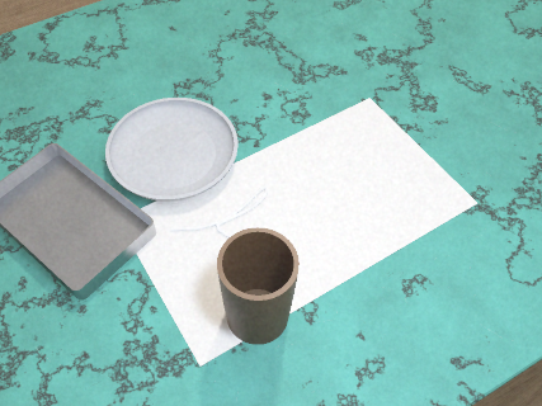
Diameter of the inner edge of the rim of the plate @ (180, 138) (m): 0.155 m
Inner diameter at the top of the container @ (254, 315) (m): 0.063 m
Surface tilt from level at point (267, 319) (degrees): 88°
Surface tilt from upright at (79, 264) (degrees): 90°
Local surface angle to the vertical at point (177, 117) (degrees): 69°
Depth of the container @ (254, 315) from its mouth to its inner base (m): 0.114 m
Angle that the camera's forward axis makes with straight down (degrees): 34°
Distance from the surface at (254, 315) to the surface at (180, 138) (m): 0.303 m
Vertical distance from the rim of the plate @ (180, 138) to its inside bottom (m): 0.018 m
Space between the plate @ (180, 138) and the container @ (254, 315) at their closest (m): 0.125 m
